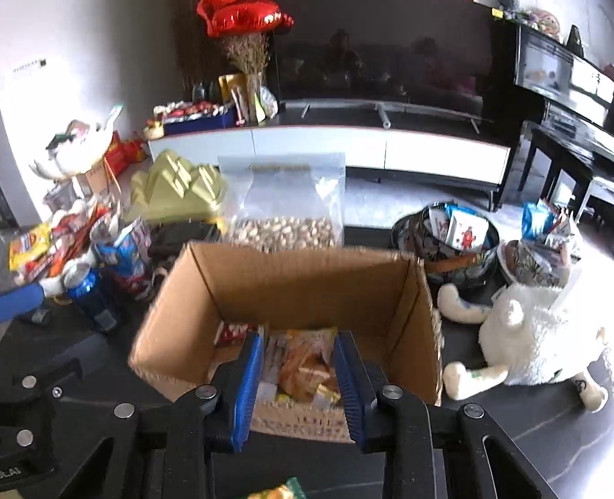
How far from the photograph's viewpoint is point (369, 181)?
150.8 centimetres

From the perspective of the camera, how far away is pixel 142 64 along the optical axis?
7.034ft

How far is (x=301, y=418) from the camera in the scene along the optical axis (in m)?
0.18

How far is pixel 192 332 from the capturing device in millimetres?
279

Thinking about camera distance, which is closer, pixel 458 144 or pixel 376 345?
pixel 376 345

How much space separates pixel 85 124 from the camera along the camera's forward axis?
1.53 meters

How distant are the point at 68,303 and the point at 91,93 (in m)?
2.42

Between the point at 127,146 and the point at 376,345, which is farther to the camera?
the point at 127,146

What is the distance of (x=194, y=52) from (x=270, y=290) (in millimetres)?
1714

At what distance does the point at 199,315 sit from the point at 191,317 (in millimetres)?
19

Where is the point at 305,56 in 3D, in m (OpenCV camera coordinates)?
(0.000, -1.026, 1.218)

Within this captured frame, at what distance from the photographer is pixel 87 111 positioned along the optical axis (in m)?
1.66

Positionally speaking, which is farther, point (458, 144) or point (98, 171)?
point (98, 171)

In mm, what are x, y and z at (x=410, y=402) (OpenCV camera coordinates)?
(31, 44, 68)

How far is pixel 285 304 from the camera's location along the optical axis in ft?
1.05

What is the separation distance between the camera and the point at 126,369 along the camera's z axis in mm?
315

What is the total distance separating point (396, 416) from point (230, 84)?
5.421 ft

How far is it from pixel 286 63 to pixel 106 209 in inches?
49.65

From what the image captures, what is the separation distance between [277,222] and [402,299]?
29.6 cm

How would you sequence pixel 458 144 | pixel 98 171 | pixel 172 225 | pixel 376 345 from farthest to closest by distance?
pixel 98 171
pixel 458 144
pixel 172 225
pixel 376 345

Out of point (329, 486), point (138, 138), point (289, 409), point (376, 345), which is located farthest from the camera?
point (138, 138)

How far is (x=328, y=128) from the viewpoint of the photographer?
1.20 m

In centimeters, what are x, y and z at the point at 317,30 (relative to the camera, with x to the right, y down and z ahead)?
(6.5, -113.6, 110.7)
